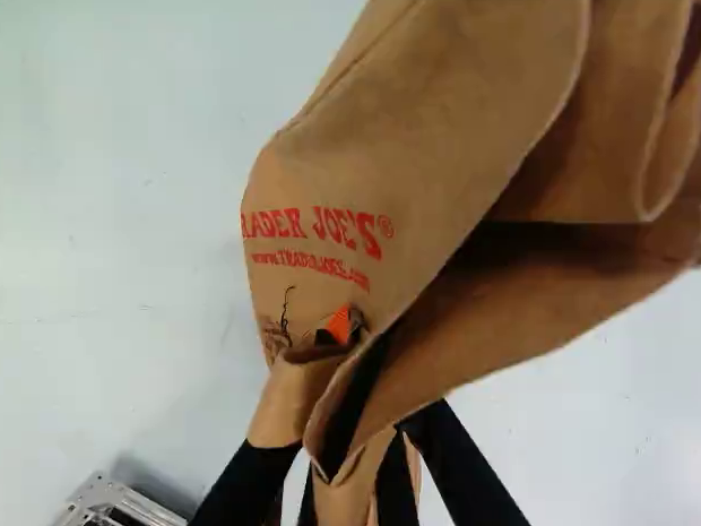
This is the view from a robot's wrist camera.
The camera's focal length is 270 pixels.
Q1. Of the point at (287, 77) and the point at (543, 427), which has the smaller depth? Format: JSON
A1. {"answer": "point at (287, 77)"}

Q2. Of the point at (318, 390) and the point at (624, 385), which has the smaller depth? Format: JSON
A2. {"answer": "point at (318, 390)"}

Q3. How far away from the viewer does the point at (167, 477) sit (millimeters)? No need to be exact. Format: JSON
A3. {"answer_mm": 492}

Q4. Give me the depth of the point at (492, 427). Measure in millimeters. No need to be exact. Format: JSON
A4. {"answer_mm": 529}

Q5. Tell me if the point at (198, 436) is nearer to the camera than 1000mm. Format: JSON
A5. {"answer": true}

